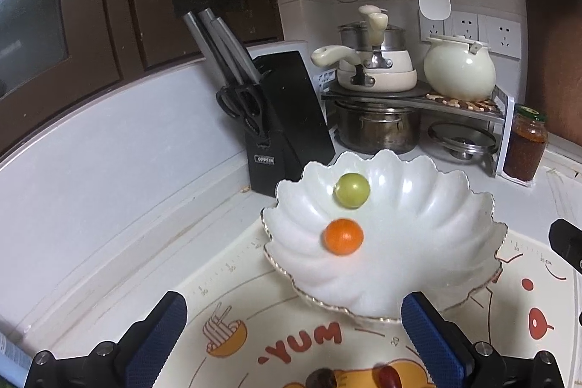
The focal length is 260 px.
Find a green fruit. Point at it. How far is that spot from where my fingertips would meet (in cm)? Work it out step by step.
Where the fingertips would meet: at (293, 287), depth ≈ 13.1 cm
Green fruit: at (352, 191), depth ≈ 36.2 cm
Ahead = object depth − fingertip depth = 36.2 − 13.1 = 23.1 cm
Right of the fingertips ≈ 8.4 cm
Down from the fingertips ≈ -7.4 cm
Total distance = √(ahead² + right² + down²) = √(23.1² + 8.4² + (-7.4)²) = 25.7 cm
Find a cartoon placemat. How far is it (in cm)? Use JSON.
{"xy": [297, 339], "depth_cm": 24.7}
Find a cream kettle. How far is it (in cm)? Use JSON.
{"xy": [459, 66], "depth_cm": 35.4}
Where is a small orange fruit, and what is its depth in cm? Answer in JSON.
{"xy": [343, 237], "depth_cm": 29.7}
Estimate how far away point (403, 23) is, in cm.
47.2
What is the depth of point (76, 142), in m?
0.245
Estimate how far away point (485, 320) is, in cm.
21.4
